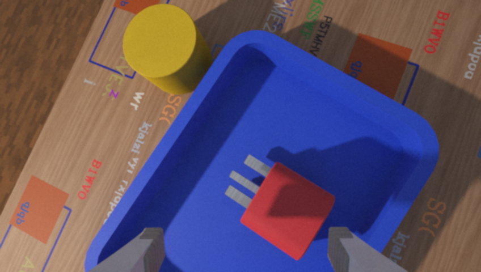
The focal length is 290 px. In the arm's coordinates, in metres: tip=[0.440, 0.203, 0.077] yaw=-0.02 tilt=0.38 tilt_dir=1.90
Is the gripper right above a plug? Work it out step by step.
Plug: at (282, 206)
Where the gripper would land: (253, 228)
Gap right in the image: about 0.015 m
Gap up in the image: about 0.011 m
Image right, in the arm's axes = (cos(yaw), sin(yaw)) = (cos(-0.02), sin(-0.02)) = (1.000, -0.020)
Image up, in the arm's axes = (-sin(yaw), cos(yaw)) = (0.020, 1.000)
Move = gap right * image right + gap up * image up = 0.015 * (1.000, -0.020) + 0.011 * (0.020, 1.000) = (0.015, 0.011) m
Target = tip + move = (0.440, 0.203) + (0.015, 0.011) = (0.455, 0.214) m
Distance to move = sqrt(0.015^2 + 0.011^2) = 0.019 m
Lined up (within 0.02 m)? 0.019 < 0.02, so yes
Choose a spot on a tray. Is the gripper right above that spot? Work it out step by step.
Tray: at (272, 125)
Where the gripper would land: (253, 228)
Gap right in the image: about 0.009 m
Gap up in the image: about 0.060 m
Image right, in the arm's axes = (cos(yaw), sin(yaw)) = (cos(-0.02), sin(-0.02)) = (1.000, -0.020)
Image up, in the arm's axes = (-sin(yaw), cos(yaw)) = (0.020, 1.000)
Move = gap right * image right + gap up * image up = 0.009 * (1.000, -0.020) + 0.060 * (0.020, 1.000) = (0.010, 0.060) m
Target = tip + move = (0.440, 0.203) + (0.010, 0.060) = (0.450, 0.263) m
Distance to move = sqrt(0.010^2 + 0.060^2) = 0.061 m
Lined up (within 0.02 m)? 0.061 >= 0.02, so no
